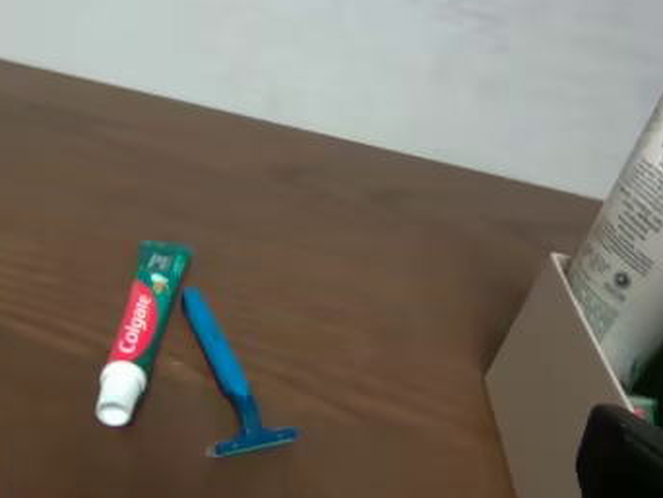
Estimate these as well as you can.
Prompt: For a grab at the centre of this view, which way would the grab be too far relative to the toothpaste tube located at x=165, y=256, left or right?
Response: right

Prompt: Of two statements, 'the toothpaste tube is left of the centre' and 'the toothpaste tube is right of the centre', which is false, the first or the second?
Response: the second

